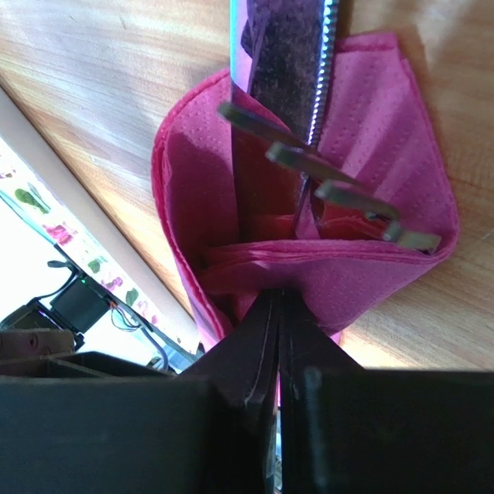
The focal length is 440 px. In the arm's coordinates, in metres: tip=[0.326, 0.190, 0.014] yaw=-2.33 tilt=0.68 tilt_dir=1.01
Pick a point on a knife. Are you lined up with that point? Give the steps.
Knife: pixel (280, 28)
Going straight down, the gripper lands at: (284, 288)
Error right in the picture ≈ 0.003 m
Error up in the picture ≈ 0.097 m
Picture right, in the arm's axes = (cos(yaw), sin(yaw)) = (cos(-2.33), sin(-2.33)) = (-0.688, -0.725)
Picture up, in the arm's axes = (-sin(yaw), cos(yaw)) = (0.725, -0.688)
Move = error right · picture right + error up · picture up = 0.003 · (-0.688, -0.725) + 0.097 · (0.725, -0.688) = (0.068, -0.069) m
Target = tip + move = (0.326, 0.190) + (0.068, -0.069) = (0.394, 0.121) m
Distance to move = √(0.068² + (-0.069)²) = 0.097 m
Lined up (within 0.02 m)? 0.097 ≥ 0.02, so no
